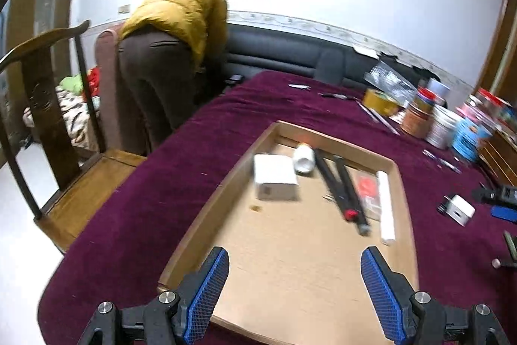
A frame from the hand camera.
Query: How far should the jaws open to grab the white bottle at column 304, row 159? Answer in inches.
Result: 1.2 in
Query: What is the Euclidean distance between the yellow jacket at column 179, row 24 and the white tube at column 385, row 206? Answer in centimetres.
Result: 84.0 cm
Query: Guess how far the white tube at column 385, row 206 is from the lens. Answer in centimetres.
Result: 29.2 cm
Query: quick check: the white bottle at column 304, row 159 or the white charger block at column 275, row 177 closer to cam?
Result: the white charger block
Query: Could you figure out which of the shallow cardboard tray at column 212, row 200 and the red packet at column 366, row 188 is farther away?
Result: the red packet
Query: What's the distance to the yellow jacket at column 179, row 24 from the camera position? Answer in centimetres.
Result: 56.9 cm
